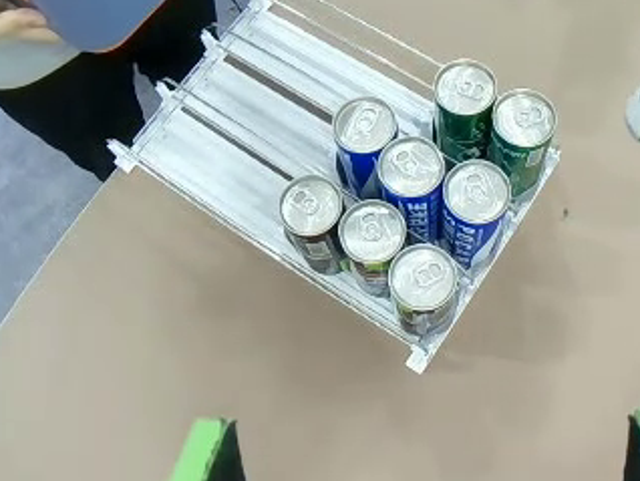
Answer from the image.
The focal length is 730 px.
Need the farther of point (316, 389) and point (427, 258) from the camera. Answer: point (316, 389)
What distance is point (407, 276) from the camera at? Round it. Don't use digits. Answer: fifty-four centimetres
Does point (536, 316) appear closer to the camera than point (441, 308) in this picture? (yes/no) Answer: no
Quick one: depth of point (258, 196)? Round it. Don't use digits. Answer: seventy-one centimetres
